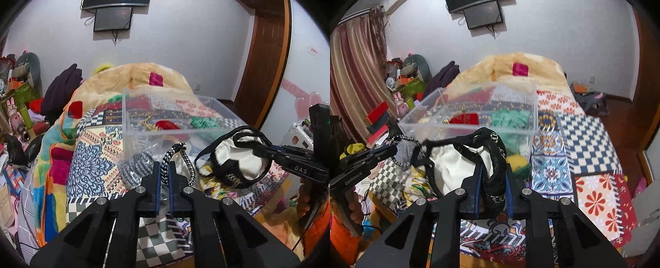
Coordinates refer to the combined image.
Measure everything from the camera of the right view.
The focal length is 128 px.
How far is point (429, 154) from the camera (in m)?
0.144
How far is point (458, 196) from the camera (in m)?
0.071
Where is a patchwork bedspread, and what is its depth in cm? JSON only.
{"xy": [587, 131], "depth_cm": 21.8}
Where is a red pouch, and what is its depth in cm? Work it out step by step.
Position in the image: (465, 119)
Endpoints: (453, 117), (478, 119)
Apparent size = √((478 - 453)² + (119 - 117)²) = 25 px
Real size ≈ 5.8 cm
Depth = focal length · real size / apparent size = 128 · 5.8 / 25 = 29.7 cm
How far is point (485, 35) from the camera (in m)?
1.106
